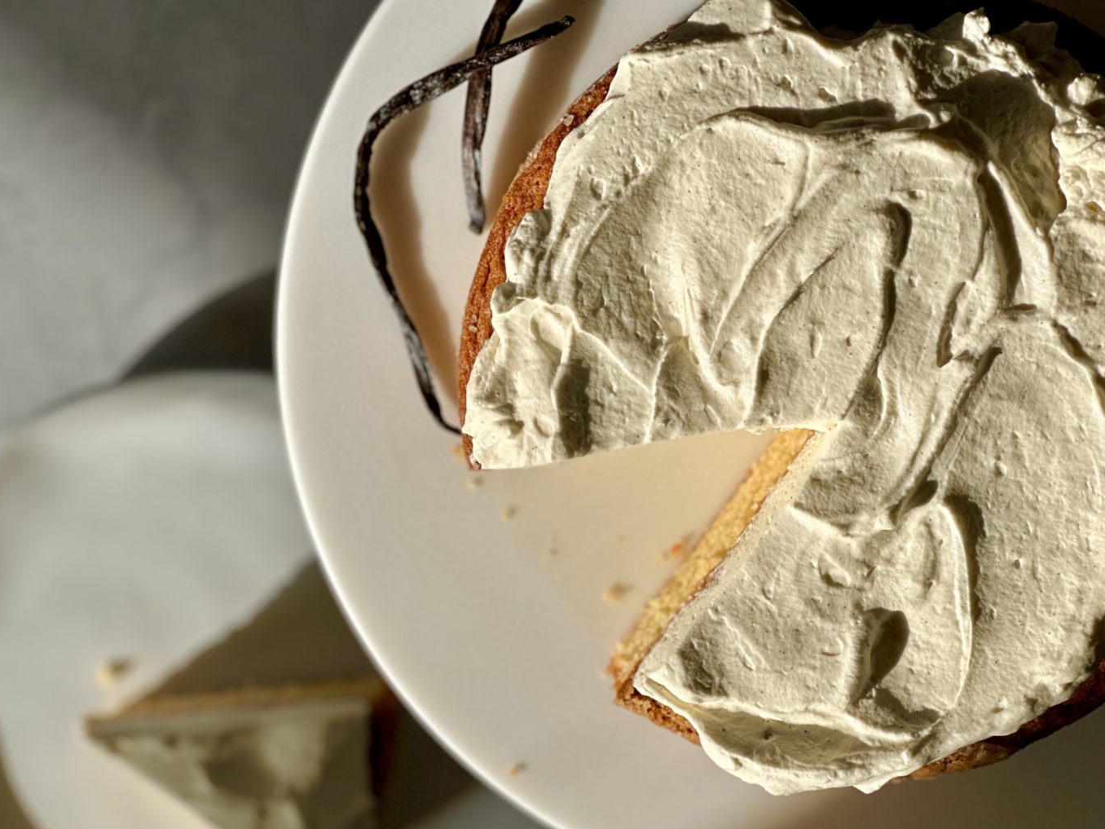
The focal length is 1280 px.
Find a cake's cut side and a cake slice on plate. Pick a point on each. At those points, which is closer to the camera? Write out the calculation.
Cake's cut side: at (701, 574), depth ≈ 34.5 cm
Cake slice on plate: at (271, 738), depth ≈ 41.8 cm
Compare the depths: 34.5 < 41.8
Answer: cake's cut side
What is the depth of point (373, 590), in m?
0.350
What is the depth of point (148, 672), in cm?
42.9
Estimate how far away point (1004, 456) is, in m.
0.294
